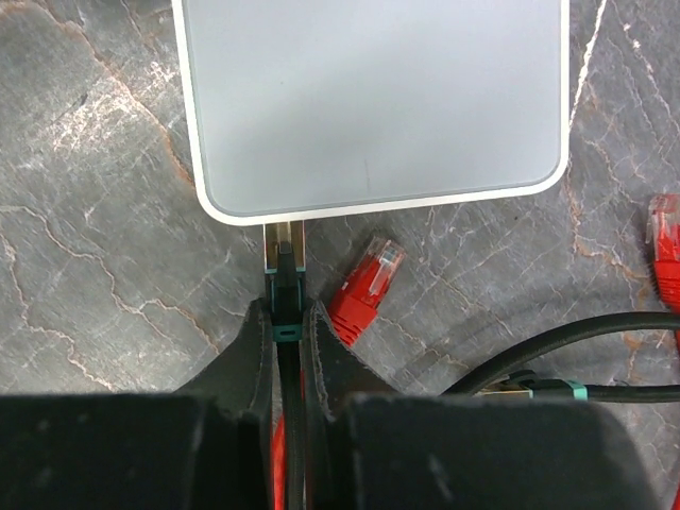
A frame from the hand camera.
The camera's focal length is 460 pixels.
Judging from the image, how far is the point at (600, 371) from the point at (292, 40) (inches)? Answer: A straight line from the point at (600, 371) to the point at (292, 40) would be 6.8 in long.
Work out whether the point at (245, 265) or the point at (299, 159) is the more distant one. Answer: Of the point at (245, 265) and the point at (299, 159), the one with the larger depth is the point at (245, 265).
How far back is the point at (600, 371) relative to the point at (292, 40), as seen by the camera (inches)? Answer: Relative to the camera, the point at (600, 371) is deeper than the point at (292, 40) by 3.3 in.
What distance separates the point at (192, 235) from the camera (inches)? Answer: The z-distance from the camera to the point at (192, 235) is 5.5 in.
